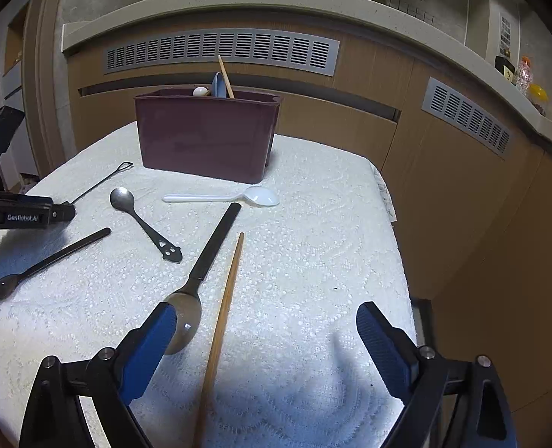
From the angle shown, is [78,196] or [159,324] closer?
[159,324]

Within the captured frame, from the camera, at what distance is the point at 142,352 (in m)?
0.066

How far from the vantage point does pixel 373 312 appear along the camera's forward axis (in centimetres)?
9.2

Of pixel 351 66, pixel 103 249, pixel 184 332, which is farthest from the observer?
pixel 351 66

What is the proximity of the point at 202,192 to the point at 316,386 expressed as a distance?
227mm

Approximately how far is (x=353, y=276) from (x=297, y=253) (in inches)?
2.14

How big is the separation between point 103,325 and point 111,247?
0.080 metres

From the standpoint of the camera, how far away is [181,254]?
182mm

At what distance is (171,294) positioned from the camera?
15.0 centimetres

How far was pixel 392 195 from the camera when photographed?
50.0 cm

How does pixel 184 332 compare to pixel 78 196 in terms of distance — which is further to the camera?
pixel 78 196

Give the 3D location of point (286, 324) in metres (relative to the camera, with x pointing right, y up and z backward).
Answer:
(0.007, -0.069, -0.151)

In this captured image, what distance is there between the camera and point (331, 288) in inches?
7.11

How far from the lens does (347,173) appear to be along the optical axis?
36.2cm

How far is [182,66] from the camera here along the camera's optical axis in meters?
0.399

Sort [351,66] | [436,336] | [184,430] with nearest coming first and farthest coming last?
[184,430] → [351,66] → [436,336]

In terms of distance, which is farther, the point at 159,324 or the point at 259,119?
the point at 259,119

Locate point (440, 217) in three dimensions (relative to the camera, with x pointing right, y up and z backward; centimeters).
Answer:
(43.1, 2.3, -49.8)

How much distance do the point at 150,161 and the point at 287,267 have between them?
238mm

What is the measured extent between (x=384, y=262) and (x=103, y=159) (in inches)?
16.86

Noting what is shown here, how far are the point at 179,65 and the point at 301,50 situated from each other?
264mm

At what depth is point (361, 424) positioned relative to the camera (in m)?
0.096

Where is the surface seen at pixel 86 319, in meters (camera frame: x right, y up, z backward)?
(-0.138, -0.068, -0.117)
